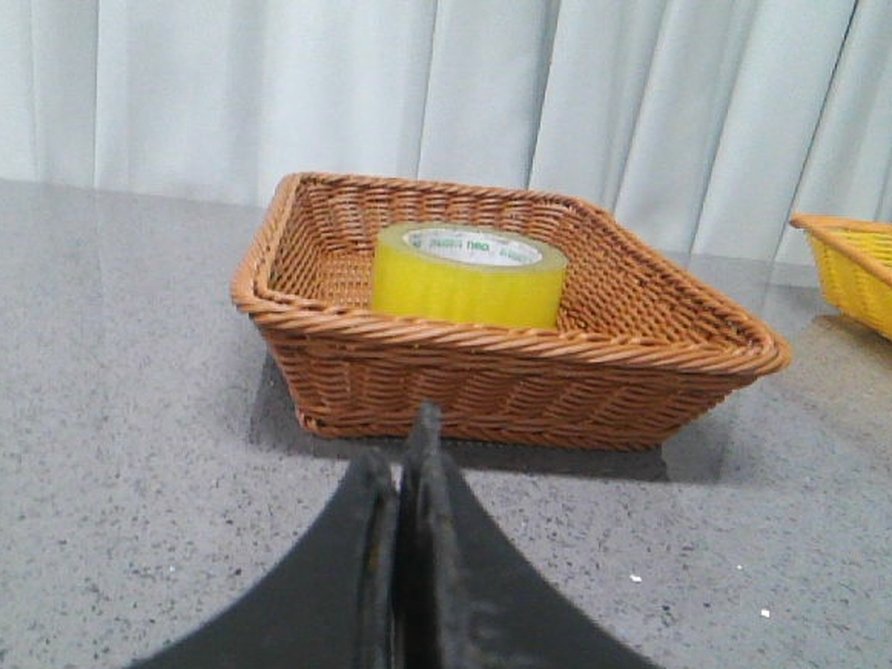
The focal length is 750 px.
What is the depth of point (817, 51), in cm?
74.4
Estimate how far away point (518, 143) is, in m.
0.76
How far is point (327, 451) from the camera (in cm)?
32.7
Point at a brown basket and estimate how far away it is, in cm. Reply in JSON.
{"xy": [378, 369], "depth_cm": 30.5}
